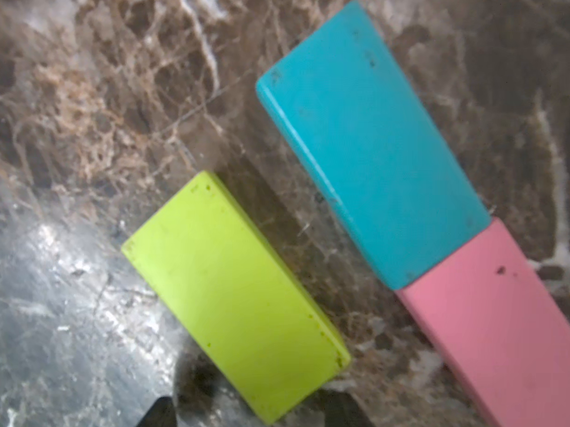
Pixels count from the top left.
distance from the lime-green block seen at 233,295 to the teal block seen at 367,141 is roughly 4.9cm
From the image, the width of the lime-green block seen at 233,295 is estimated at 3.1cm.
The camera sees the lime-green block seen at 233,295 at a depth of 8.3cm.
The pink block seen at 507,367 lies at roughly 8.2cm from the camera.
The camera is separated from the teal block seen at 367,141 by 7.5cm.
End to end, the lime-green block seen at 233,295 spans about 6.1cm.
